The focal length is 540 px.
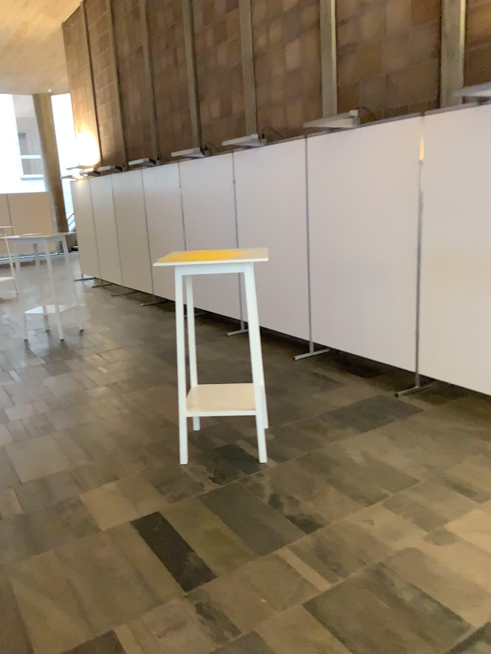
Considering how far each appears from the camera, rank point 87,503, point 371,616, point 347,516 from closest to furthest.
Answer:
point 371,616 < point 347,516 < point 87,503

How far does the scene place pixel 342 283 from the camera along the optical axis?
4.55 m

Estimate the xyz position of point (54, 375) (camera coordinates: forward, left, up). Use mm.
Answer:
(4793, 1705, -447)

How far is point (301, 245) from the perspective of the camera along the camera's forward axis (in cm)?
486

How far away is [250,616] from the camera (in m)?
1.96

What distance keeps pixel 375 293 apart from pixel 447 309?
666 millimetres

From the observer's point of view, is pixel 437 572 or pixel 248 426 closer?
pixel 437 572

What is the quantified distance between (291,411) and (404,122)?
216 centimetres

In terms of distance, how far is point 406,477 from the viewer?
284 centimetres

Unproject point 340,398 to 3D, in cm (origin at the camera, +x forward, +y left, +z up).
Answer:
(396, -68, -54)

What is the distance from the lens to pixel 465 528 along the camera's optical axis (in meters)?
2.39

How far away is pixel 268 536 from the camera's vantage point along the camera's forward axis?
2420 mm

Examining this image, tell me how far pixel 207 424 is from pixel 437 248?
1965 mm

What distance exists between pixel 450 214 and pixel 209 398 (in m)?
1.97

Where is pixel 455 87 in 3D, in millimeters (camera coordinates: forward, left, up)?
(3576, -1377, 1573)

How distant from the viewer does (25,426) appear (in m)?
3.75

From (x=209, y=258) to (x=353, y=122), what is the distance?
6.88 ft

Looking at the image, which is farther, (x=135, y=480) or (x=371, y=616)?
(x=135, y=480)

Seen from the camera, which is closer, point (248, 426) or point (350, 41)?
point (248, 426)

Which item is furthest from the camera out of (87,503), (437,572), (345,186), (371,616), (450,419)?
(345,186)

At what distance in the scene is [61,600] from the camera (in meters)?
2.10

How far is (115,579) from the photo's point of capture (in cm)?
220

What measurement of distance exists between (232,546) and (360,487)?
77cm
